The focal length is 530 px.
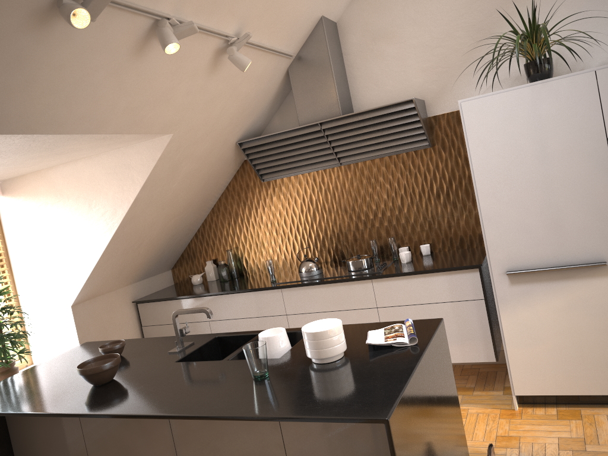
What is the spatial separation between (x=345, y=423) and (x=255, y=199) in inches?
117

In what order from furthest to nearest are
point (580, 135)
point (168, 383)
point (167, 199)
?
point (167, 199)
point (580, 135)
point (168, 383)

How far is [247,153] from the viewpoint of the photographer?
14.8 feet

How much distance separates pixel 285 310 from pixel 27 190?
2.31m

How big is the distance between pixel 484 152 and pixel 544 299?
0.96 meters

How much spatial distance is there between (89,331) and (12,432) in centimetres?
138

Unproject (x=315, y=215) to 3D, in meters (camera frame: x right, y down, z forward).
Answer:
(0.10, 0.09, 4.62)

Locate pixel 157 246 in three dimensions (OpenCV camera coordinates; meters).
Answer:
(-1.31, 0.36, 4.69)

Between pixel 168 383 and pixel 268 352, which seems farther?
pixel 268 352

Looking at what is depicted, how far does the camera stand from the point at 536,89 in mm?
3073

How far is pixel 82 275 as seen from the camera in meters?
4.13

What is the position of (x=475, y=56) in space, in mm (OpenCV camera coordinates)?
(1276, -1114, 3920)

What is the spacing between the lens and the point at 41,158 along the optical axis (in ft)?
11.5

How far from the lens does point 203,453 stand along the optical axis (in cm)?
243

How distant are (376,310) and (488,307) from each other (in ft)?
2.58

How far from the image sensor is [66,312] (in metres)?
4.26

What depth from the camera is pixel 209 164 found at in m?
4.36

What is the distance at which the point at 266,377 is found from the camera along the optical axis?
87.5 inches

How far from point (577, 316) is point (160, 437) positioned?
244cm

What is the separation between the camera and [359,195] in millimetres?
4432

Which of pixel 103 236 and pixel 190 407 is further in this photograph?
pixel 103 236

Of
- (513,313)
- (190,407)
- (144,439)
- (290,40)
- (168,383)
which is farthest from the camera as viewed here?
(290,40)
